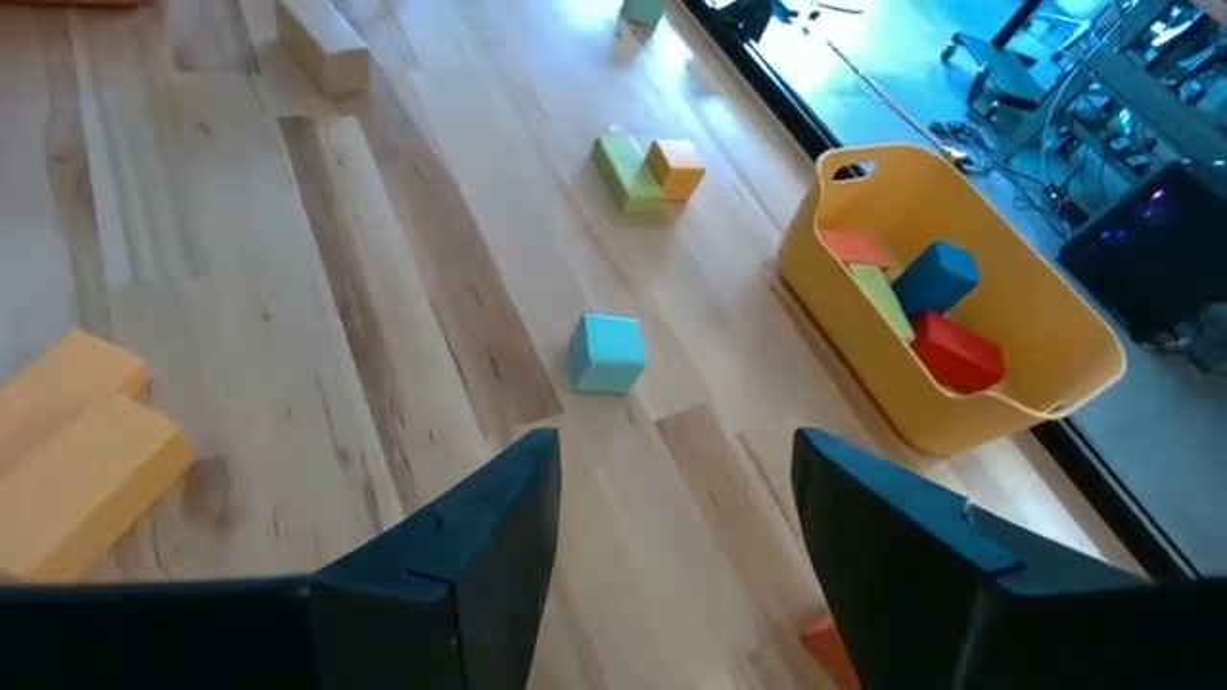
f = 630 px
Input: Does the teal cube at (x=606, y=351) measure wider than 8 cm across?
A) Yes
B) No
Output: B
Input: the depth at the orange block at (x=96, y=476)?
A) 6 cm
B) 9 cm
C) 20 cm
D) 13 cm
Output: C
Input: What depth would a depth sensor at the camera report for the teal cube at (x=606, y=351)?
A) 21 cm
B) 15 cm
C) 30 cm
Output: C
